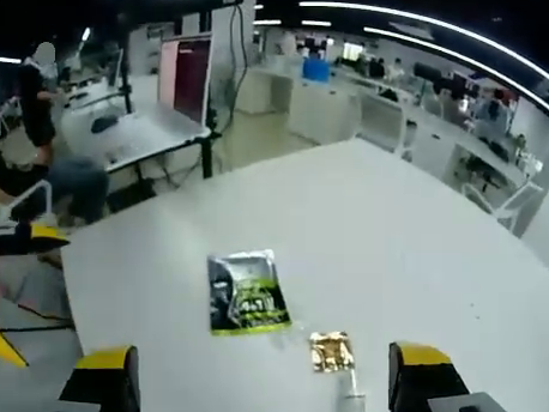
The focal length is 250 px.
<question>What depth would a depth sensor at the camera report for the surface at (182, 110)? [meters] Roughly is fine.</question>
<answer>0.62 metres</answer>
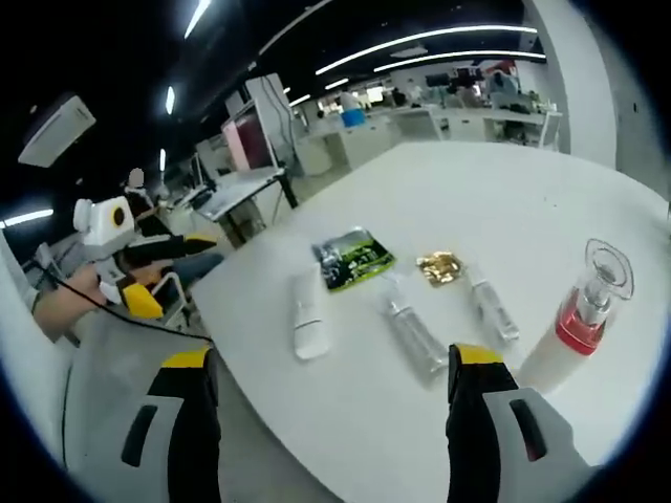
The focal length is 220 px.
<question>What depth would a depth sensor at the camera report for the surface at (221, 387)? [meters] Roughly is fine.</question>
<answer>0.25 metres</answer>
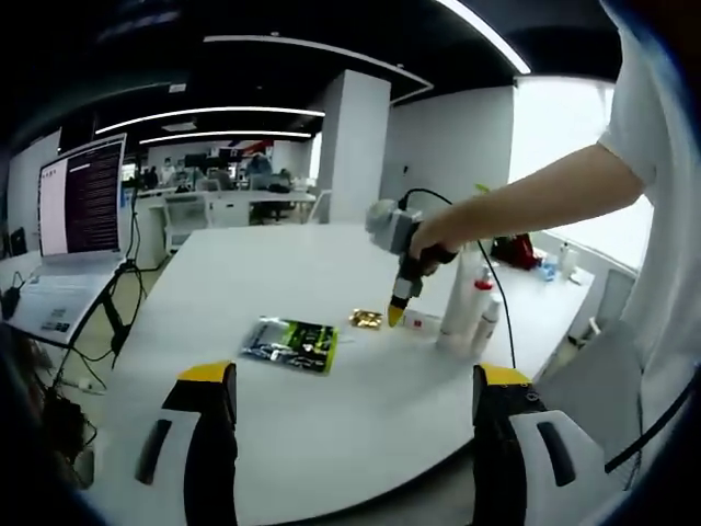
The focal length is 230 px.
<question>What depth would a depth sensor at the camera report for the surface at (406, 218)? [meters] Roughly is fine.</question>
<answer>0.33 metres</answer>
